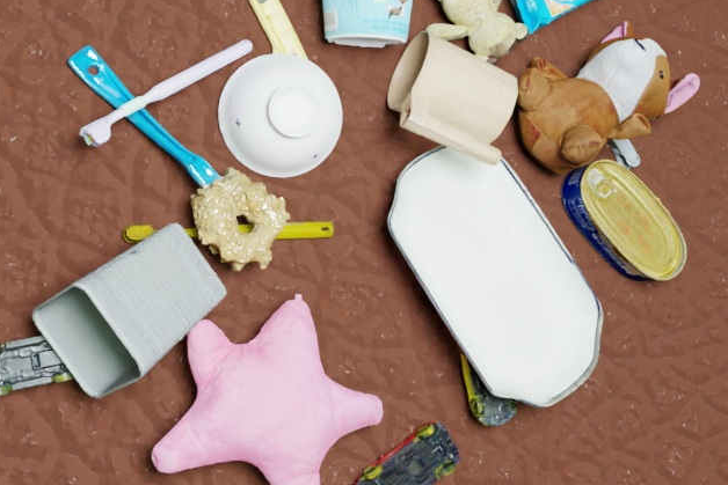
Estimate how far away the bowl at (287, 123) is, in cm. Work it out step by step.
Opposite edges: (217, 115), (343, 115)
Physical size across the line of sight ~ 11.5 cm
Size in the image = 343 - 217 = 126 px
Focal length ~ 1060 px
Distance = focal length * physical size / size in the image = 1060 * 11.5 / 126 = 96.7 cm
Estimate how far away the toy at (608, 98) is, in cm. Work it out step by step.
Opposite edges: (530, 157), (694, 73)
Physical size across the line of sight ~ 19.0 cm
Size in the image = sqrt((694 - 530)**2 + (157 - 73)**2) = 184 px
Distance = focal length * physical size / size in the image = 1060 * 19.0 / 184 = 109.5 cm
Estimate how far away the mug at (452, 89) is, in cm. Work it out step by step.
Opposite edges: (393, 71), (509, 121)
Physical size across the line of sight ~ 12.2 cm
Size in the image = sqrt((509 - 393)**2 + (121 - 71)**2) = 126 px
Distance = focal length * physical size / size in the image = 1060 * 12.2 / 126 = 102.6 cm
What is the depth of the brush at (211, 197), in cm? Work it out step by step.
Opposite edges: (166, 78), (264, 269)
Physical size across the line of sight ~ 19.0 cm
Size in the image = sqrt((264 - 166)**2 + (269 - 78)**2) = 215 px
Distance = focal length * physical size / size in the image = 1060 * 19.0 / 215 = 93.7 cm
